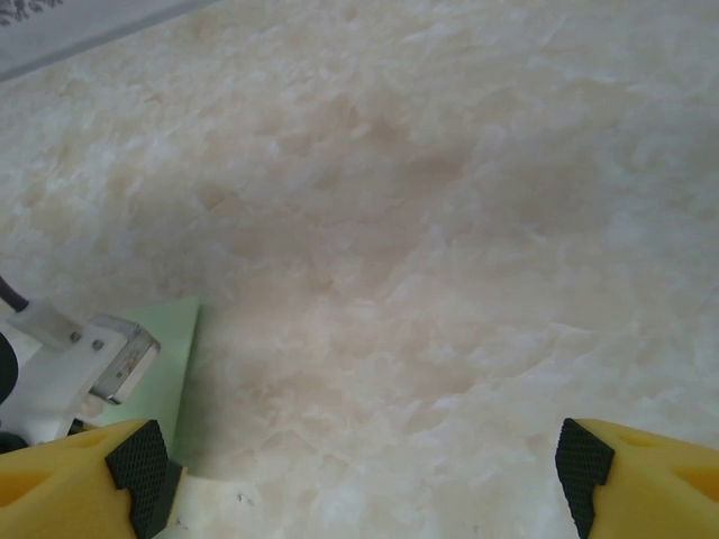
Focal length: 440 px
Q: How far away does the spot at pixel (340, 255) sit from the point where this was shot?
A: 13 inches
Q: Using depth, how far is the spot at pixel (565, 107) from the spot at pixel (402, 181)?
A: 5 inches
Q: Please report the distance between the lens and the spot at pixel (490, 219).
A: 12 inches
